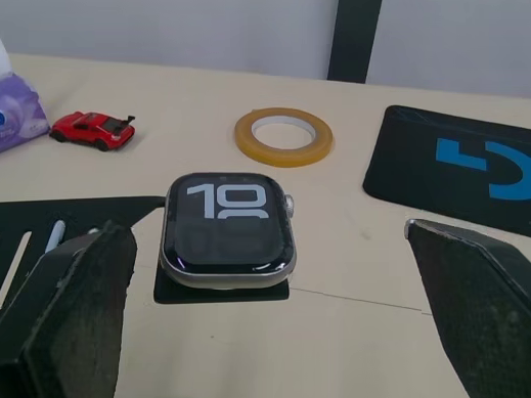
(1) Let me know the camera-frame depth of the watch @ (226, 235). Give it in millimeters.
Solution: 105
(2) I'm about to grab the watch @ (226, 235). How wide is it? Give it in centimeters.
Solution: 3.3
